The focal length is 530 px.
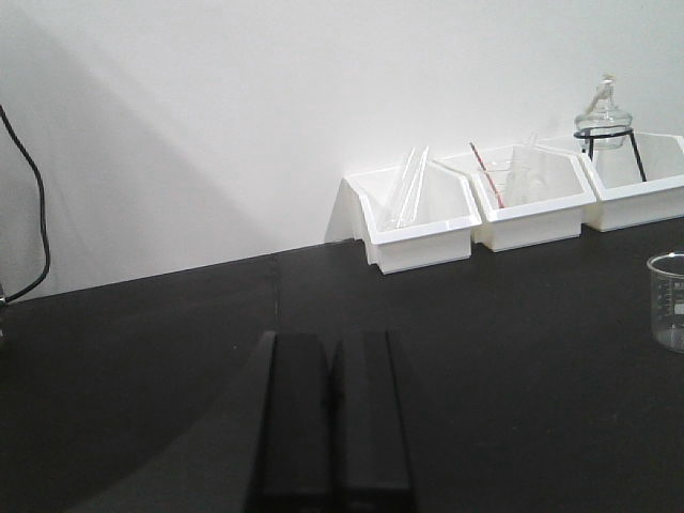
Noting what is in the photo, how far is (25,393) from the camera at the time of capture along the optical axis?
582 mm

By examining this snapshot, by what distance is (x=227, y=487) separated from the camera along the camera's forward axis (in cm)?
6.6

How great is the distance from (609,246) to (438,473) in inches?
28.63

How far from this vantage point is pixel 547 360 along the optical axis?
476 mm

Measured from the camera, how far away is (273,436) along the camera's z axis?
0.276ft

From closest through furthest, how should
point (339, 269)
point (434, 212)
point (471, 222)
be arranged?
point (471, 222)
point (339, 269)
point (434, 212)

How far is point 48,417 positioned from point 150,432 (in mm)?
129

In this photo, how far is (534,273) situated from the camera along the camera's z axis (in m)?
0.665

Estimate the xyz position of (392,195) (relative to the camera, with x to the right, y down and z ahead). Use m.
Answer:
(0.110, -0.067, 0.919)

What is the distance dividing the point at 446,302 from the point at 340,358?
54.1 centimetres

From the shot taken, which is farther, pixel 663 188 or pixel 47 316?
pixel 47 316

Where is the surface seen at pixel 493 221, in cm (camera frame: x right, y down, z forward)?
(22.3, -1.6, 72.4)

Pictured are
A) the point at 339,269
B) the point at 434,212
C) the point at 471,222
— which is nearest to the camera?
the point at 471,222

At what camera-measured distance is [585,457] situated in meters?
0.357

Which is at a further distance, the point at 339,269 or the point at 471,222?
the point at 339,269

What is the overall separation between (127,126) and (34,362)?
0.391 meters

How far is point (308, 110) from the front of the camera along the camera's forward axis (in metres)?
0.884

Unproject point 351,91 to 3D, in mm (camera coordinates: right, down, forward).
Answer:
(36, -237, 884)

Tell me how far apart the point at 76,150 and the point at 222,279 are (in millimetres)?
316

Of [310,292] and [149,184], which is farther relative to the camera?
[149,184]

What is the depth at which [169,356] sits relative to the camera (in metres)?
0.612

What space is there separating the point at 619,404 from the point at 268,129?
654mm

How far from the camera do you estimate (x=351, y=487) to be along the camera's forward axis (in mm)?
73
